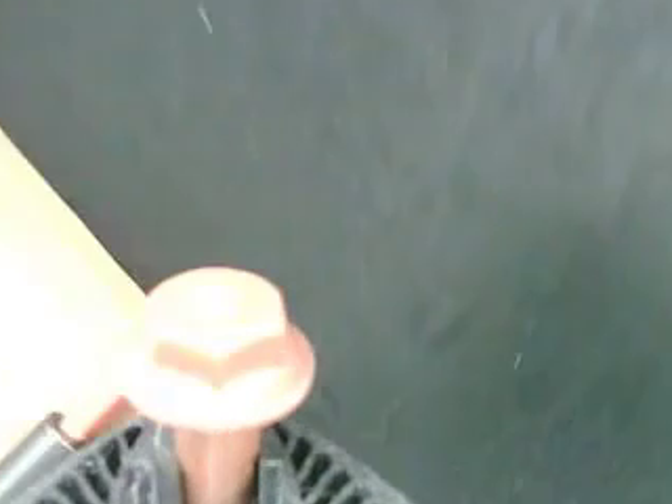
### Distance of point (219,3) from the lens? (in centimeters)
About 29.6 centimeters from the camera.

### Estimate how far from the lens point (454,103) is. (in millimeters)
It's roughly 285 millimeters from the lens.

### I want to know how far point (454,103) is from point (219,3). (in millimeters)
Close to 78 millimeters.

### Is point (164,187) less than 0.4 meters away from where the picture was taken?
Yes.

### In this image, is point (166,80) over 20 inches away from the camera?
No.

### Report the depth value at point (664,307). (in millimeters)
Roughly 273 millimeters from the viewpoint.

